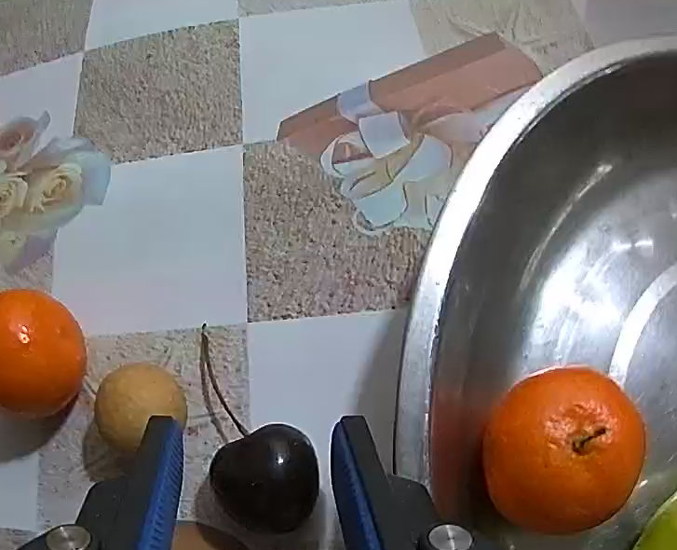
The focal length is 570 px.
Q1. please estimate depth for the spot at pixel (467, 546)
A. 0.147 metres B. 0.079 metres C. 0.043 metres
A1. B

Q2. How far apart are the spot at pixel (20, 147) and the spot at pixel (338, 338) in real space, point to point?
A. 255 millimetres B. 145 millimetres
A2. B

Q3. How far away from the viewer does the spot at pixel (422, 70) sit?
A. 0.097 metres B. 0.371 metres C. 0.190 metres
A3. C

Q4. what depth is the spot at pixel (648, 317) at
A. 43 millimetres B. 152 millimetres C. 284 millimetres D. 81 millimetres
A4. B

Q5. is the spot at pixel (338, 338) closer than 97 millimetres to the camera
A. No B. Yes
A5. A

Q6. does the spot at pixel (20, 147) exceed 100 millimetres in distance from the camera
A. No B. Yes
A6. B

